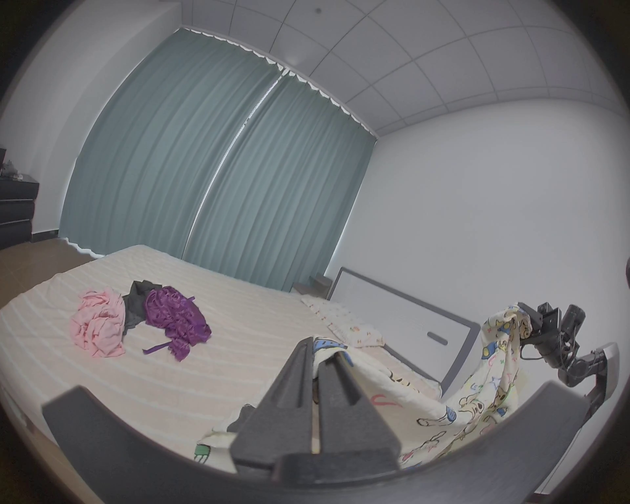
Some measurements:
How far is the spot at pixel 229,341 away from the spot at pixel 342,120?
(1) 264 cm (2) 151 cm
(1) 264 cm
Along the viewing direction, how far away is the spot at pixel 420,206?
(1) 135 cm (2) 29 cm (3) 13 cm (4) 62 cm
(1) 135 cm
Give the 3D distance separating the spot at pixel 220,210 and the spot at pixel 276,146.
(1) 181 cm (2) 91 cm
(2) 91 cm
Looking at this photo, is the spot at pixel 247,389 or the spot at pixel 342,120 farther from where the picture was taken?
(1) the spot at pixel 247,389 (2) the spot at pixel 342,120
(2) the spot at pixel 342,120
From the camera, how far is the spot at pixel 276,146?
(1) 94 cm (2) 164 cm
(2) 164 cm
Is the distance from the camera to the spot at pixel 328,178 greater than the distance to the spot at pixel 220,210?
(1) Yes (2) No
(1) Yes
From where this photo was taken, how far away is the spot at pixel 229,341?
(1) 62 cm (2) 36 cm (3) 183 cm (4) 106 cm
(1) 62 cm
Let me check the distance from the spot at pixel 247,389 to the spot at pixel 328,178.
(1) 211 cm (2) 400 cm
(1) 211 cm
